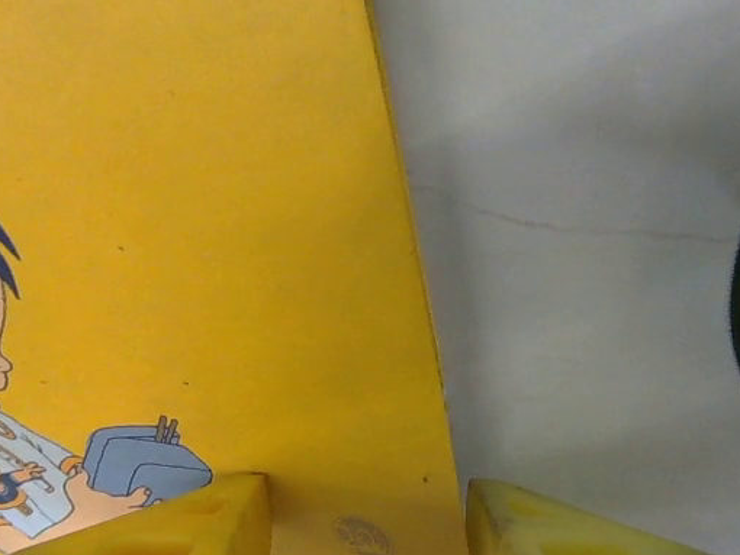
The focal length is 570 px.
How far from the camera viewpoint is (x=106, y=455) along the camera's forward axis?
9.0 centimetres

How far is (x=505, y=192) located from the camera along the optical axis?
2.61 inches

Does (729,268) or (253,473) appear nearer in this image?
(729,268)

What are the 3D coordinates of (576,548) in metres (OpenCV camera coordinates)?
(0.026, 0.034, 0.070)

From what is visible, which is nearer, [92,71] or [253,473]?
[92,71]

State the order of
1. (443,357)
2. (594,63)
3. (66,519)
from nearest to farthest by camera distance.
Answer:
1. (594,63)
2. (443,357)
3. (66,519)

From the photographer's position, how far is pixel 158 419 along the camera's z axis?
0.274 ft

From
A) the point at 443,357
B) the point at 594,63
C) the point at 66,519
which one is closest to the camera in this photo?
the point at 594,63

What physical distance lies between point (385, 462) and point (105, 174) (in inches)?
2.06

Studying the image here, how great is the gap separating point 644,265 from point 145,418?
2.83 inches

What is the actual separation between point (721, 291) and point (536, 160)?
2.8 cm

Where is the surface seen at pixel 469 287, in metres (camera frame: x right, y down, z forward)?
(0.013, 0.001, 0.074)

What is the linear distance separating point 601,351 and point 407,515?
0.037 m

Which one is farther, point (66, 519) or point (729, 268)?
point (66, 519)

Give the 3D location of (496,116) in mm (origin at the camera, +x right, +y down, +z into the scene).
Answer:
(14, -17, 62)

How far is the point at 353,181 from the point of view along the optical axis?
0.062 metres

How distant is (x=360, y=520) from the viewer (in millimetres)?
86

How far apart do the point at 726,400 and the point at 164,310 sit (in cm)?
7.4

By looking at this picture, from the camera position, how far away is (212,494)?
0.266 ft

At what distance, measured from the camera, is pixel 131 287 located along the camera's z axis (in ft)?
0.238

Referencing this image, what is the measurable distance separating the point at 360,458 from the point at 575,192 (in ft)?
0.150

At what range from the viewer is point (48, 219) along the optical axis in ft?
0.228

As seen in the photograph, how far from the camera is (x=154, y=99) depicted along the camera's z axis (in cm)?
6.0
